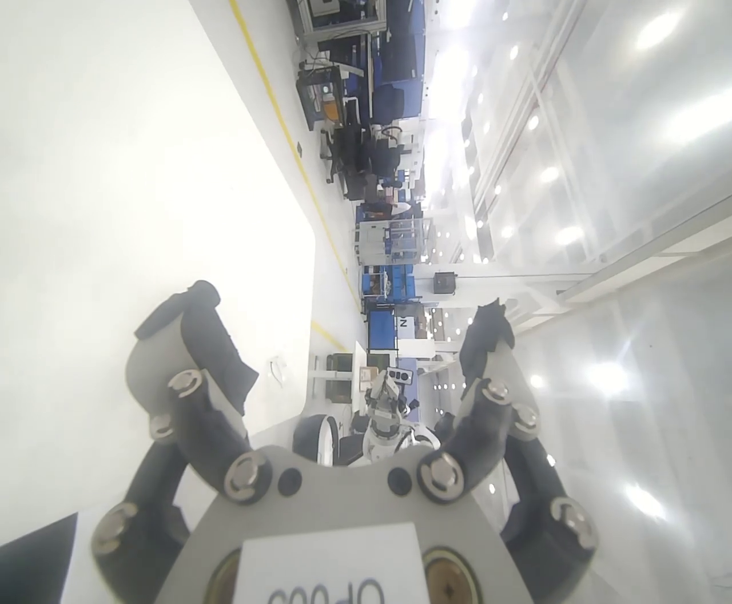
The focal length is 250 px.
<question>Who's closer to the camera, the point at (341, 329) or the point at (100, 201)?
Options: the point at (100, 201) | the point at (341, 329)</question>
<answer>the point at (100, 201)</answer>
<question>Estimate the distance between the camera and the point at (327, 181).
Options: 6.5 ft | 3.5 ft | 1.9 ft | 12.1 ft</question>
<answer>12.1 ft</answer>
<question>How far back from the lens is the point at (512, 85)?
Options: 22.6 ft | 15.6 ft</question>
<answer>15.6 ft</answer>
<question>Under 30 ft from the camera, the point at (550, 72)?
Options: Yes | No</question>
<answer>Yes</answer>
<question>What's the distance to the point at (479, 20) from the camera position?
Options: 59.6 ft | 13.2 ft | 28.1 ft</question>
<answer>13.2 ft</answer>
